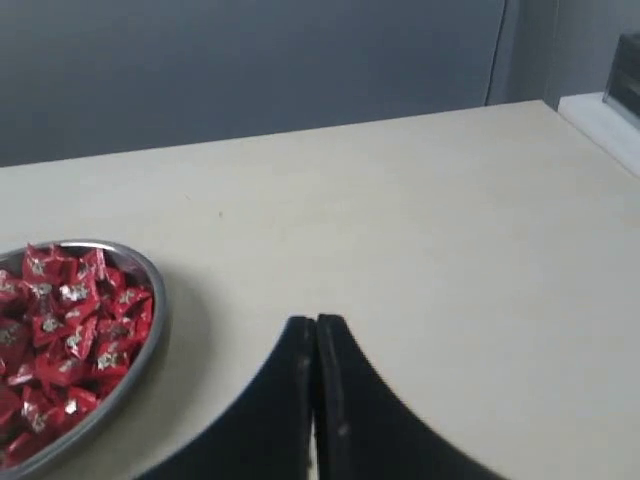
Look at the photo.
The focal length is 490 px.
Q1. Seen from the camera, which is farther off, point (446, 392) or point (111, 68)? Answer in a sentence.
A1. For point (446, 392) versus point (111, 68), the deeper object is point (111, 68).

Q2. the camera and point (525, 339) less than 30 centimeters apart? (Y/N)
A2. N.

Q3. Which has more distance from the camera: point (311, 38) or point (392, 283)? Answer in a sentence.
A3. Of the two, point (392, 283) and point (311, 38), the farther is point (311, 38).

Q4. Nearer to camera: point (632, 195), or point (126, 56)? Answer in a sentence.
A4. Of point (632, 195) and point (126, 56), nearest the camera position is point (632, 195).

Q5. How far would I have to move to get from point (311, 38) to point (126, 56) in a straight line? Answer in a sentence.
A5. The segment joining point (311, 38) and point (126, 56) has a length of 30.2 centimeters.

